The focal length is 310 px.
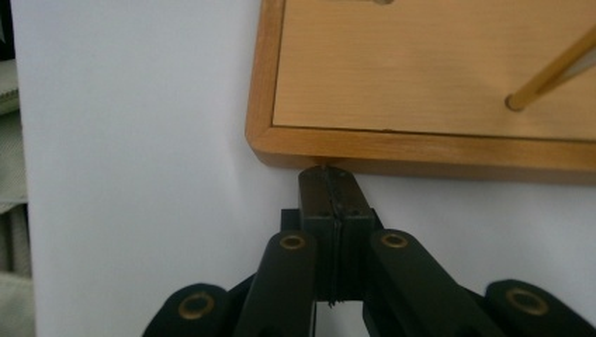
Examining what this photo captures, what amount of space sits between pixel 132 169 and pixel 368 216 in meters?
0.095

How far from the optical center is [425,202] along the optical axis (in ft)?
0.365

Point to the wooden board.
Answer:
[422,150]

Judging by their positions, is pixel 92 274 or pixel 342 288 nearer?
pixel 342 288

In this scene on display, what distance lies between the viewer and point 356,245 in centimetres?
7.6

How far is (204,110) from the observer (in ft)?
0.406

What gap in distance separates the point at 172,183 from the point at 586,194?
153 mm

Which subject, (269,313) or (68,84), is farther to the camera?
(68,84)

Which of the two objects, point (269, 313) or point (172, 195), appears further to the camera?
point (172, 195)

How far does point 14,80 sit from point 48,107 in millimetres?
55

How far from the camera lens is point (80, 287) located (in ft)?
0.362

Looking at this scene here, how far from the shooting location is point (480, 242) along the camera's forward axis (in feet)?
0.350

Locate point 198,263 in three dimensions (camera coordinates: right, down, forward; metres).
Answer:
(-0.035, 0.034, 0.109)

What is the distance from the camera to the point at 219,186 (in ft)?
0.379

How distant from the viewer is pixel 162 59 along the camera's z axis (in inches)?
5.16

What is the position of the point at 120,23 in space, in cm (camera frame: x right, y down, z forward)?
(-8.0, -6.7, 13.7)

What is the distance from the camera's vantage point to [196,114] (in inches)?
4.86
